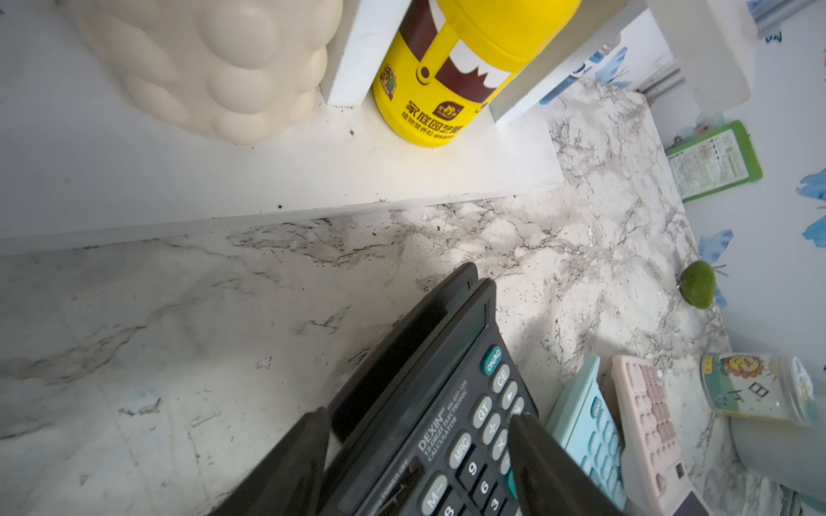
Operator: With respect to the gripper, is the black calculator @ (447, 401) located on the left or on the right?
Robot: right
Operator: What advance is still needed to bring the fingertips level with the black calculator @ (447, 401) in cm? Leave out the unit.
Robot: 3.3
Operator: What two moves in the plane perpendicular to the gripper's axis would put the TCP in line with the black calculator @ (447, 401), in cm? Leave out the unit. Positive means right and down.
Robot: [1.5, 2.9]
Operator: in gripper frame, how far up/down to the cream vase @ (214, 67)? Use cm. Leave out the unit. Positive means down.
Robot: -10.0
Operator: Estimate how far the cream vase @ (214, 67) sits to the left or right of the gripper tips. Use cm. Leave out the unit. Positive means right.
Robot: -7.3
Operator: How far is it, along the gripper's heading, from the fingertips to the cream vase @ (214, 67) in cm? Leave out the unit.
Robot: 6.1
